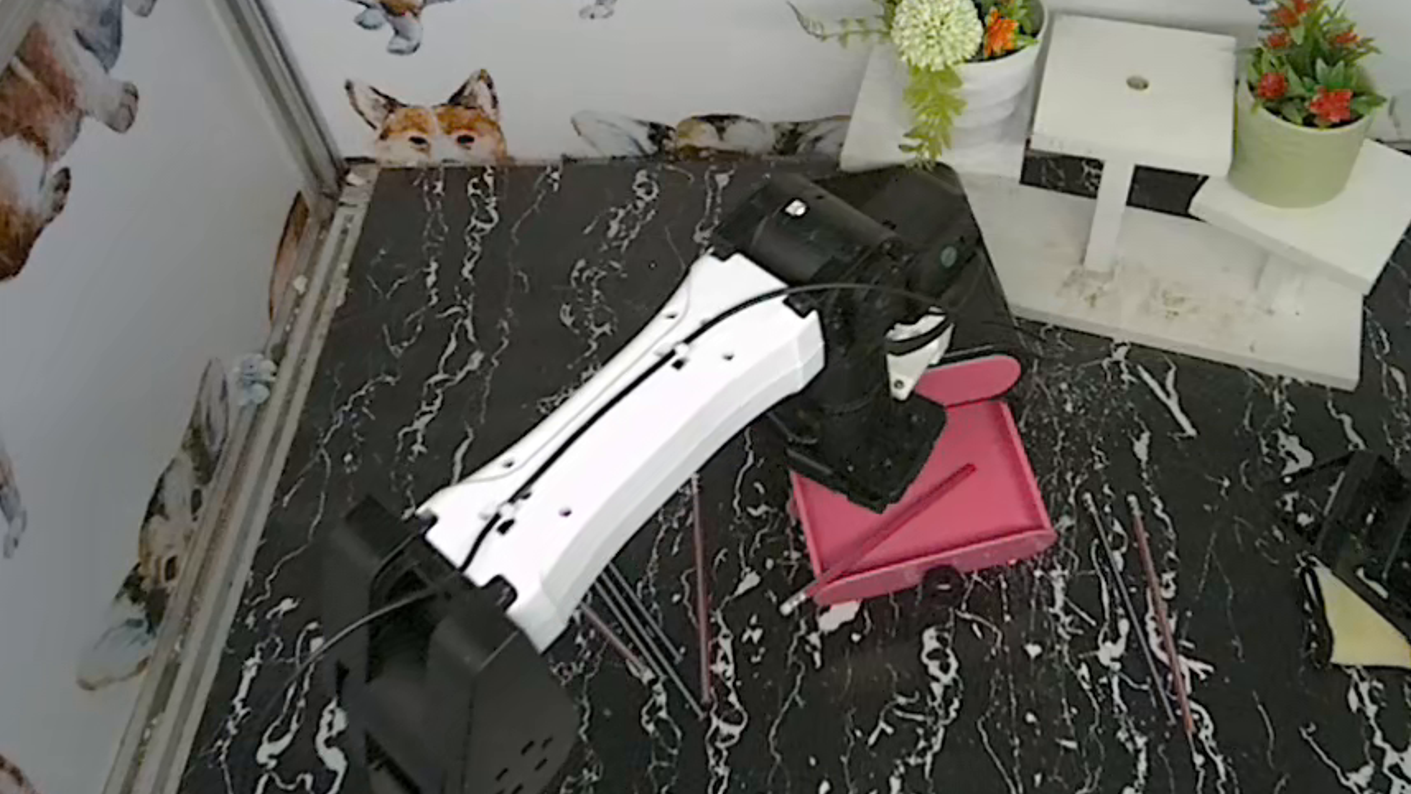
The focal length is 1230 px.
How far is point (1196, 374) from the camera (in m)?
1.081
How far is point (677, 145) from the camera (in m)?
1.262
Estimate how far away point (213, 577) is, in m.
0.990
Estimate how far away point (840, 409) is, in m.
0.657
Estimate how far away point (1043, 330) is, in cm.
110.4
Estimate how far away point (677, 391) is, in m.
0.517
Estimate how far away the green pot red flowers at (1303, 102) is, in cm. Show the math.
Actual size ≈ 9.6 cm
Edges: (1239, 82), (1367, 121)
Size in pixels = √((1367 - 1239)² + (121 - 82)²) = 134 px
Depth = focal length × actual size / size in pixels = 1230 × 9.6 / 134 = 88.1 cm
